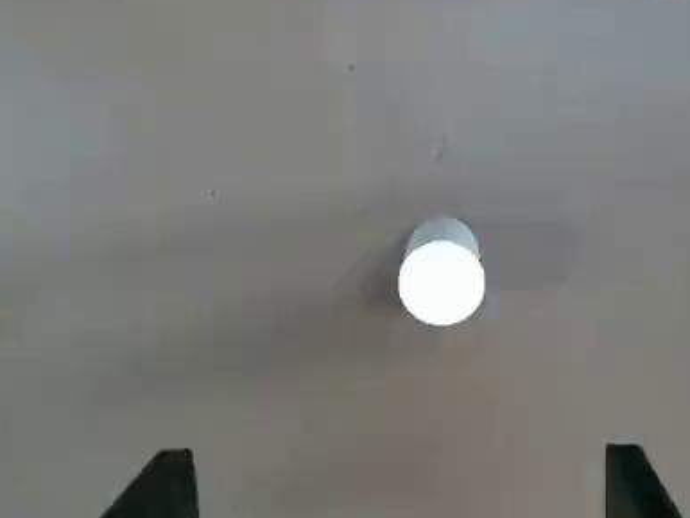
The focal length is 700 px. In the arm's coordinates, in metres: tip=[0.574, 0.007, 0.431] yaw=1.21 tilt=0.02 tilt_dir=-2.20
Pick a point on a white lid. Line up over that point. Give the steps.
White lid: pixel (439, 275)
Spot straight below the gripper: (443, 234)
Gap right in the image ≈ -0.002 m
Gap up in the image ≈ -0.024 m
Image right, in the arm's axes = (cos(yaw), sin(yaw)) = (cos(1.21), sin(1.21)) = (0.353, 0.936)
Image up, in the arm's axes = (-sin(yaw), cos(yaw)) = (-0.936, 0.353)
Move = gap right × image right + gap up × image up = -0.002 × (0.353, 0.936) + (-0.024) × (-0.936, 0.353) = (0.022, -0.010) m
Target = tip + move = (0.574, 0.007) + (0.022, -0.010) = (0.596, -0.003) m
Length of the move = √(0.022² + (-0.010)²) = 0.024 m
Already lined up (within 0.02 m)? 0.024 ≥ 0.02, so no
